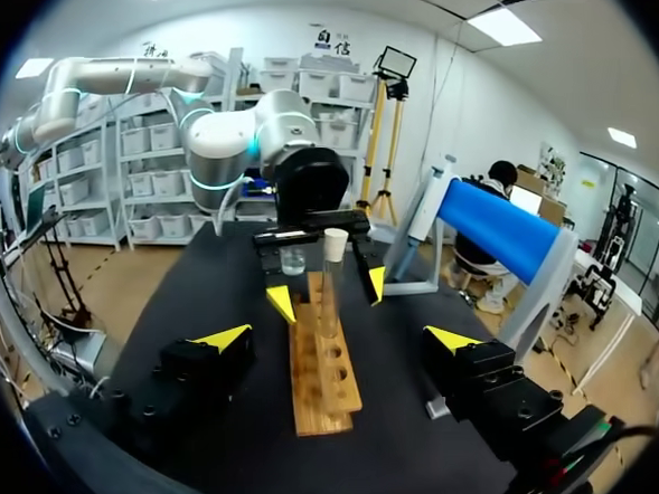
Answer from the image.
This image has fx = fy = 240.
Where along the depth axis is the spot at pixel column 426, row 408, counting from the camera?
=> 24.8 centimetres
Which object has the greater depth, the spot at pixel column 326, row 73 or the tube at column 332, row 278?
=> the spot at pixel column 326, row 73
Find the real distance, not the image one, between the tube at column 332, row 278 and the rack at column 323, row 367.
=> 9.7 centimetres
